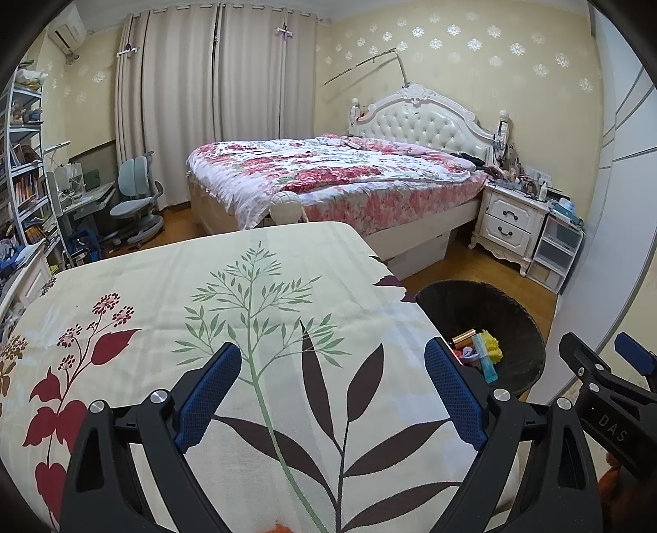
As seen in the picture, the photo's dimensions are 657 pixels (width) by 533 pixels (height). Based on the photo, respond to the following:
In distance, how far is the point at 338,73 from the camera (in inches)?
101.00

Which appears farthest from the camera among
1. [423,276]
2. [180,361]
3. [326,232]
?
[423,276]

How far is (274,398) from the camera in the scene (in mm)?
193

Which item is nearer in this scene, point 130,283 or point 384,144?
point 130,283

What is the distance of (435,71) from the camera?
1703 mm

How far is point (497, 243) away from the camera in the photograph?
1588 millimetres

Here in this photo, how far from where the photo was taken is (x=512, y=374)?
32.8 cm

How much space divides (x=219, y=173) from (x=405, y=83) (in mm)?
2255

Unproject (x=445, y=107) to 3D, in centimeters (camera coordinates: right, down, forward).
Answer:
(107.4, -156.5, 177.3)

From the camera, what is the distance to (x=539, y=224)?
4.173 ft

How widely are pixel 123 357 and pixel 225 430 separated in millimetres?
158

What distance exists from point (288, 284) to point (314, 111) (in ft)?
11.53

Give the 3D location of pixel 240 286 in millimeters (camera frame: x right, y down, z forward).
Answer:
(-119, 15, 322)

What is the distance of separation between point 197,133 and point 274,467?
3.00 meters

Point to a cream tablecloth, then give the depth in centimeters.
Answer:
(254, 295), 30.7 centimeters

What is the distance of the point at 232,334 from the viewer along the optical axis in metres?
0.25

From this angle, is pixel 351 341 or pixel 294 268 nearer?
pixel 351 341

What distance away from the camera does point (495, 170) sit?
1552 mm
